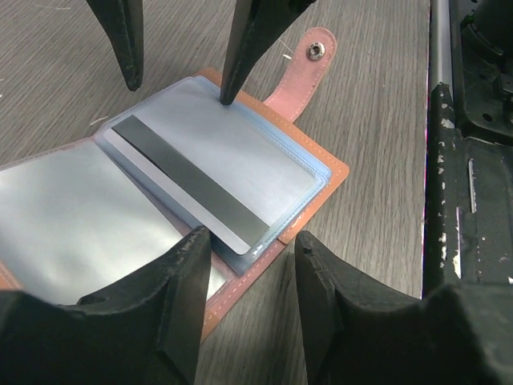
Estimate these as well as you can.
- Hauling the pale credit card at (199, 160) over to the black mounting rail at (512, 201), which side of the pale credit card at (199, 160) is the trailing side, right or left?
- Left.
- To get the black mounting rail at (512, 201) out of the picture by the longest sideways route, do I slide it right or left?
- Left.
